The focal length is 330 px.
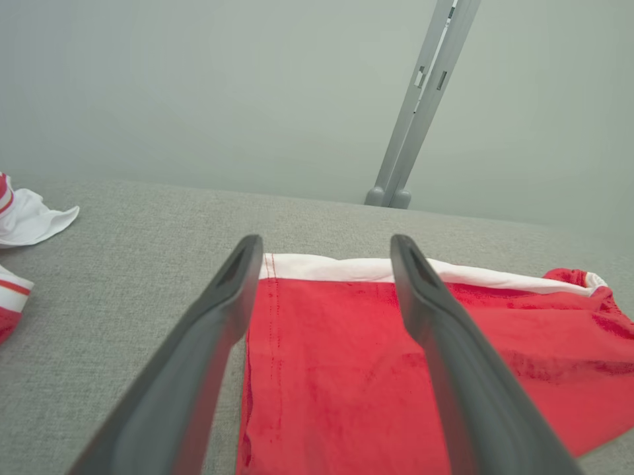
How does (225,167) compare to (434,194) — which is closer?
(225,167)

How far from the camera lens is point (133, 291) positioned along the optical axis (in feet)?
0.721

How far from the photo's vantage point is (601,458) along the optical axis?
0.626ft

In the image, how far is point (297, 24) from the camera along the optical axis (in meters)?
0.514

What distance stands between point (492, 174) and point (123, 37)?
0.784 meters

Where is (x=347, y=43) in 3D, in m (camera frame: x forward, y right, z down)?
(0.543, 0.053, -0.336)

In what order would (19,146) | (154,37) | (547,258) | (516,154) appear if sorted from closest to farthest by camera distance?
(547,258), (154,37), (19,146), (516,154)

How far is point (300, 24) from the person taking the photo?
51.5 centimetres

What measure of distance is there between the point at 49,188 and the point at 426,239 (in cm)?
39.0

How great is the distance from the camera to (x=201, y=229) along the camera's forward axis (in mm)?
288

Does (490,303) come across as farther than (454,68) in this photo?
No

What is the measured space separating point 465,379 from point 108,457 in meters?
0.064

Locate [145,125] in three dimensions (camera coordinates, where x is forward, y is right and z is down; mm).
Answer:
(576, -313, -206)

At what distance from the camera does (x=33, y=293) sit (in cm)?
20.4

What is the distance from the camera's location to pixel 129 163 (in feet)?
2.014

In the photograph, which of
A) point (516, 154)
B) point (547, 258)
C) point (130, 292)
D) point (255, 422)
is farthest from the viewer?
point (516, 154)

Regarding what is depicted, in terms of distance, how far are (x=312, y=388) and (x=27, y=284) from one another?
0.568 ft

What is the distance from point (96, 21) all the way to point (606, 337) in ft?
2.353

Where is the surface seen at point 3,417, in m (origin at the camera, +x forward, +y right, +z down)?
(0.149, -0.152, 0.088)

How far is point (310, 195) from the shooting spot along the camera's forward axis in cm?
71.7

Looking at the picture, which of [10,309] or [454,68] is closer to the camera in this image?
[10,309]

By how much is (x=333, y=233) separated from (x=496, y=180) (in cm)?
61.3

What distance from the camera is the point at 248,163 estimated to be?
650mm
